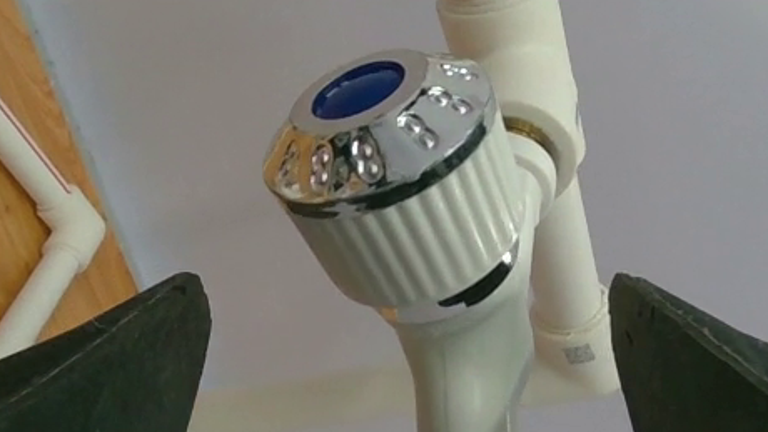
Would the pipe near (x=25, y=316) remain out ahead of the end effector after it moves 28 centimeters forward? Reply YES or NO. Answer: NO
What lateral correction lines the TCP up with the pipe near (x=25, y=316) in centimetres? Answer: 25.0 centimeters left
